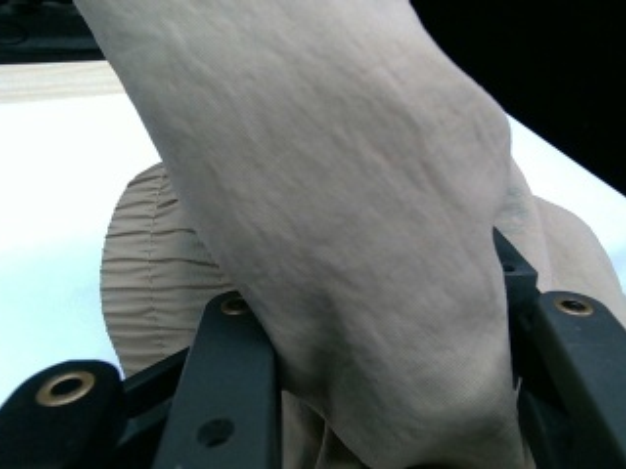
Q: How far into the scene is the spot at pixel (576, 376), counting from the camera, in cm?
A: Approximately 5.8 cm
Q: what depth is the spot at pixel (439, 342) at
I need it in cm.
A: Approximately 6.5 cm
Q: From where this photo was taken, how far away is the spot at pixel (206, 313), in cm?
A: Approximately 8.1 cm
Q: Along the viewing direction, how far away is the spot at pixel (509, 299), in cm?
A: Approximately 7.9 cm
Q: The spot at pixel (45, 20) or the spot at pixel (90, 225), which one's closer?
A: The spot at pixel (90, 225)
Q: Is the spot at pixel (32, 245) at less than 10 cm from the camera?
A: No
